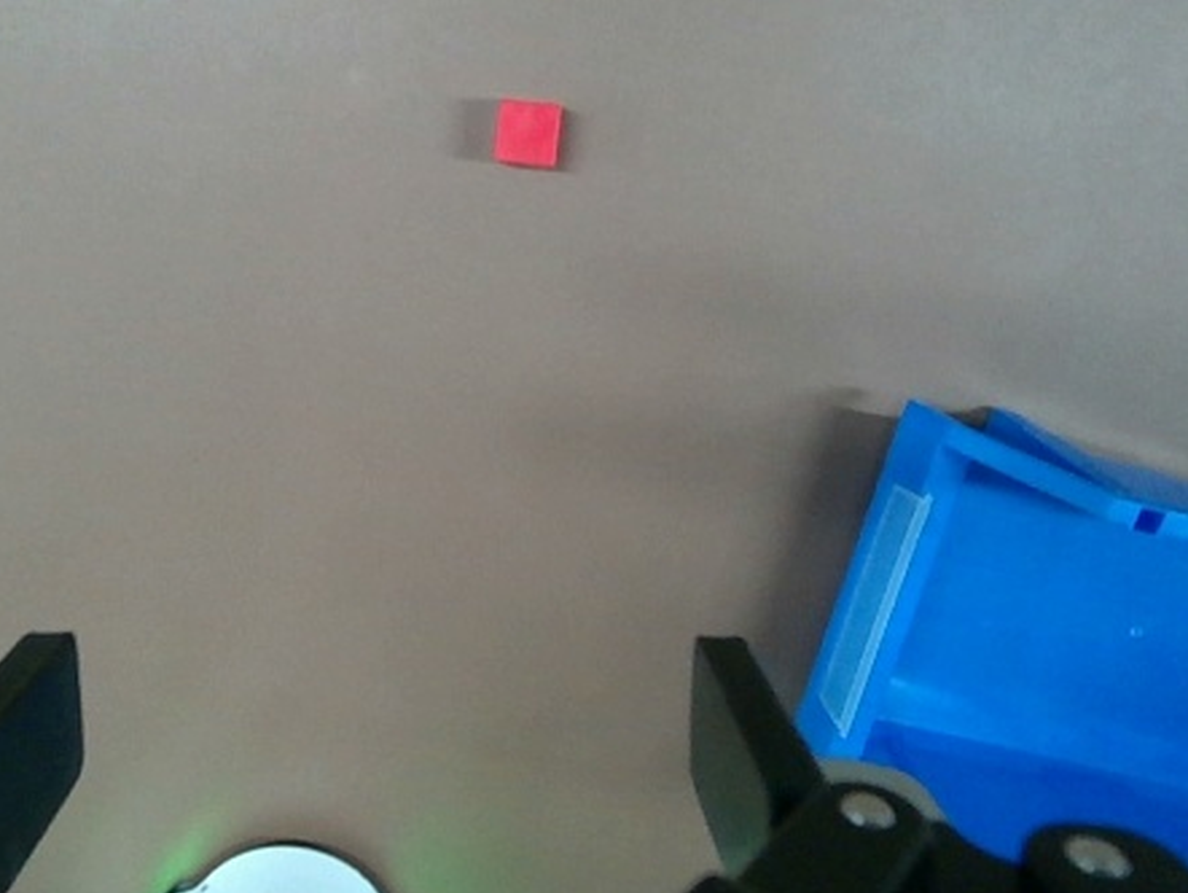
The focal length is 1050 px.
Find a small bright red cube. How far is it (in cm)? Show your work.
Location: (528, 125)
Edges: (524, 166), (532, 99)
Size in the image = √((532 - 524)² + (166 - 99)²) = 67 px
Actual size ≈ 3.8 cm
Distance = focal length · actual size / size in the image = 1050 · 3.8 / 67 = 59.6 cm
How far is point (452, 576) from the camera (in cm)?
67.2
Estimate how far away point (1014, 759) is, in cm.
67.6
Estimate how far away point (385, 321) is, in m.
0.641
